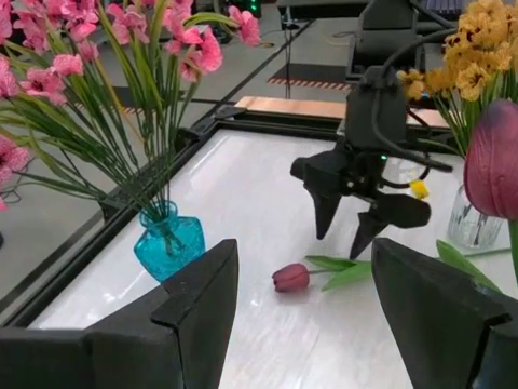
Which side of centre would the blue vase appear on in a copy of this photo wrongly mirrored left-to-right twice, right or left?
=> Left
Seen from the camera, to align the gripper with the blue vase, should I move the gripper left or right?
=> Left
